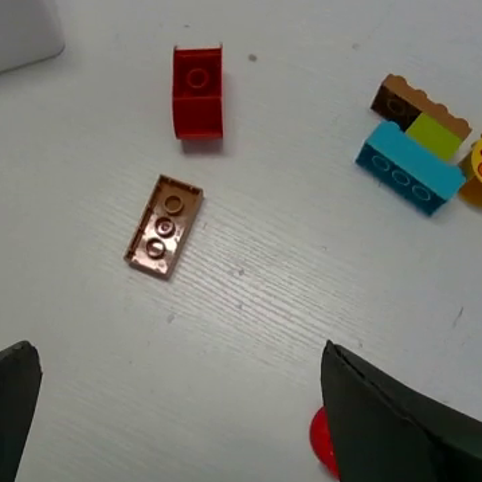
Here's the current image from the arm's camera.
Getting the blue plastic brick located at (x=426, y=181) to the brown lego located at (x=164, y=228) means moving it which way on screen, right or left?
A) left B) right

A)

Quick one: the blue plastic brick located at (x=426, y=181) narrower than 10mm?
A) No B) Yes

A)

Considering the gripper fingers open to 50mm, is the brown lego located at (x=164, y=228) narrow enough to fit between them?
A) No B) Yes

B)

